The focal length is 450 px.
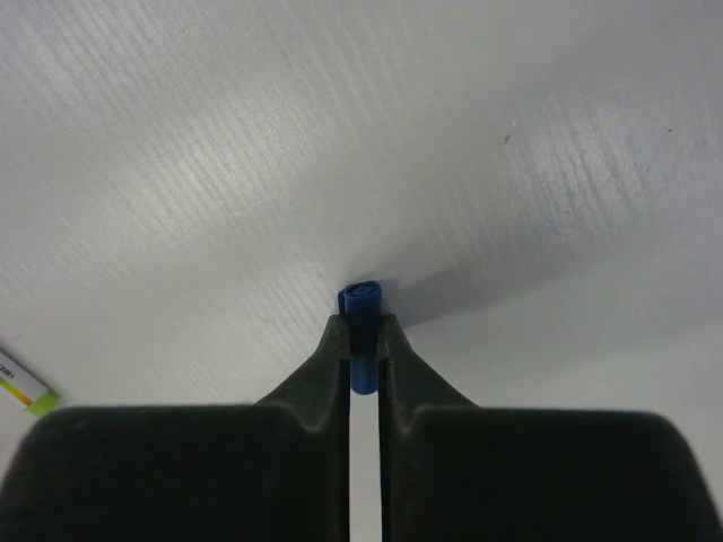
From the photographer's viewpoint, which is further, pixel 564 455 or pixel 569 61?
pixel 569 61

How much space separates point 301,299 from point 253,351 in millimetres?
30

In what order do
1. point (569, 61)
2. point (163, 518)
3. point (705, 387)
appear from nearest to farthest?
point (163, 518) < point (569, 61) < point (705, 387)

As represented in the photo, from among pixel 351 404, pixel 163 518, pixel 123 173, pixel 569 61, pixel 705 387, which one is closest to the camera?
pixel 163 518

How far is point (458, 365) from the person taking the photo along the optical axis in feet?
0.51

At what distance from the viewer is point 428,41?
4.14 inches

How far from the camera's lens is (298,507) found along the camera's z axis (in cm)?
4.6

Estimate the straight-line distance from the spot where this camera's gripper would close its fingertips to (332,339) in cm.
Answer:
3.3

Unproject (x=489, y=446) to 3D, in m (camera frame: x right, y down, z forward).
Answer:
(0.009, 0.013, 0.033)

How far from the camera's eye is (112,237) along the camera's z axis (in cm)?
14.0

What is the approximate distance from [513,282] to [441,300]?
23mm

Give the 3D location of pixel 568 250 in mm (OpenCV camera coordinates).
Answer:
(58, -8, 129)

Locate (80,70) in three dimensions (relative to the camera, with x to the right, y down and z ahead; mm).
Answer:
(-76, -54, 116)

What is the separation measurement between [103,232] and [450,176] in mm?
109

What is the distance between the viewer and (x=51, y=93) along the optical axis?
119 mm

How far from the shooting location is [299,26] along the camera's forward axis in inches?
4.17

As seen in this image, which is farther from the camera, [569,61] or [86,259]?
[86,259]

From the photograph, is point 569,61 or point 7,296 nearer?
point 569,61

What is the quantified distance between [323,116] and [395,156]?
0.02 m

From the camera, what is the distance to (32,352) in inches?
6.68

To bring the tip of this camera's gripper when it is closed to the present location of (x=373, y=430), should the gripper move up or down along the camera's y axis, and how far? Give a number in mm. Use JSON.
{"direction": "down", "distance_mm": 44}

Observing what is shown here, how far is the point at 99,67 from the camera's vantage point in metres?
0.12

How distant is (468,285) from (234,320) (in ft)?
0.26

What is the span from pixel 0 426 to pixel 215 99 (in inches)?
7.22

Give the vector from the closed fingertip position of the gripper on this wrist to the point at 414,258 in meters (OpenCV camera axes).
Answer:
(0.015, -0.022, -0.015)

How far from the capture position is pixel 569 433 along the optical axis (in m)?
0.03

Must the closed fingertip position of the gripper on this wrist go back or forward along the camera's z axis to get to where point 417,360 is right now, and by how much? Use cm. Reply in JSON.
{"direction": "back", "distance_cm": 4.8}
